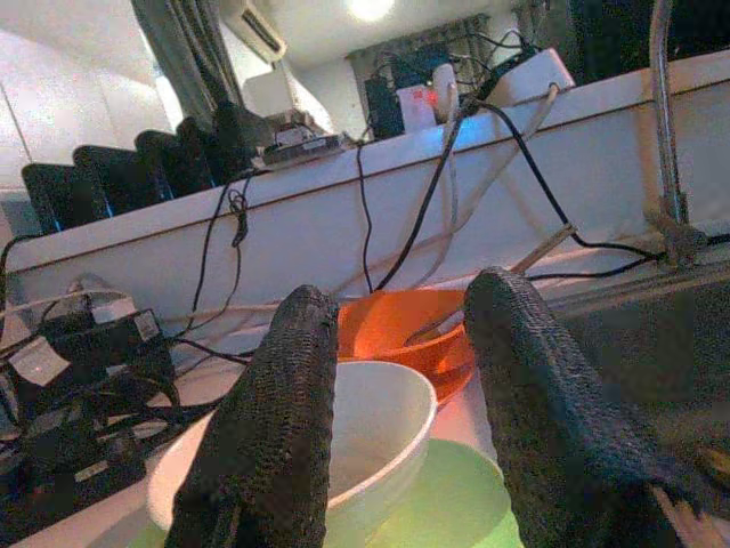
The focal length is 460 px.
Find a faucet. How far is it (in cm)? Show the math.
Pixel: (686, 240)
Opposite edges: (650, 38), (682, 265)
Size in the image = sqrt((682 - 650)**2 + (265 - 38)**2) = 229 px
True size ~ 25.7 cm
Distance = focal length * true size / size in the image = 460 * 25.7 / 229 = 51.6 cm
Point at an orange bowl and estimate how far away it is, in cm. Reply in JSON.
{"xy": [376, 324], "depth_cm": 52.4}
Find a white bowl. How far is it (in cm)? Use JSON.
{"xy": [386, 402], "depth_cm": 29.9}
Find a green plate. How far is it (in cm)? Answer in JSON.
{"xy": [454, 507], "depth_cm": 26.2}
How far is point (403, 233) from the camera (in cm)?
59.9
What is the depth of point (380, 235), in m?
0.602
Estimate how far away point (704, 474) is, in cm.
47.6
